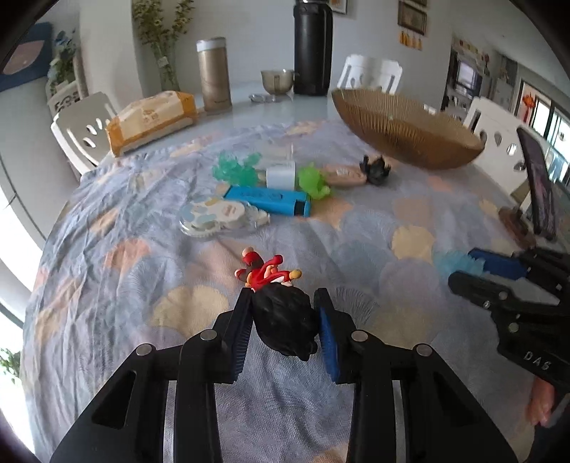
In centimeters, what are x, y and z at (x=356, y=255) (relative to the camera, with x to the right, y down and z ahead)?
(5.8, 1.3, 16.5)

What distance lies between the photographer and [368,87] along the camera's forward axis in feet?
2.27

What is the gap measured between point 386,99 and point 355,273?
403 millimetres

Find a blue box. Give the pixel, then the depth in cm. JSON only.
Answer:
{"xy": [271, 199], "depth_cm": 19.3}

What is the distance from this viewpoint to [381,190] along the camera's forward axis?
22.4 cm

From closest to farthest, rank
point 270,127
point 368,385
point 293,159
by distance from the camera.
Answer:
point 368,385 → point 293,159 → point 270,127

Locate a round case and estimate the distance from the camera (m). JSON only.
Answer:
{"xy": [214, 217], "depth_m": 0.172}

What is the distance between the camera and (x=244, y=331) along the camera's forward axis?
0.09 m

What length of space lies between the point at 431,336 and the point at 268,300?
0.383 feet

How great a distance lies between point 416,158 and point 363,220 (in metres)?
0.13

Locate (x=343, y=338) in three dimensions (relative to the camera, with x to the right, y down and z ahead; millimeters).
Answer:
(24, 39, 77)

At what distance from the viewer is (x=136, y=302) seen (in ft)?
0.43

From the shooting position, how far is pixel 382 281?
14.8cm

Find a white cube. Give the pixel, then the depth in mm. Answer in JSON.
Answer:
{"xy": [281, 175], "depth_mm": 201}

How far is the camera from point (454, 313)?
0.406 feet

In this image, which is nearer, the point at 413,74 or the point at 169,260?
the point at 169,260

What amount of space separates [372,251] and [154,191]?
241 millimetres

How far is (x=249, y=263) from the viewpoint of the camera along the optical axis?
0.431 ft

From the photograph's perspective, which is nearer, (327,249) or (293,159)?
(327,249)

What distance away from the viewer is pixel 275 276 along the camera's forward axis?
4.69 inches
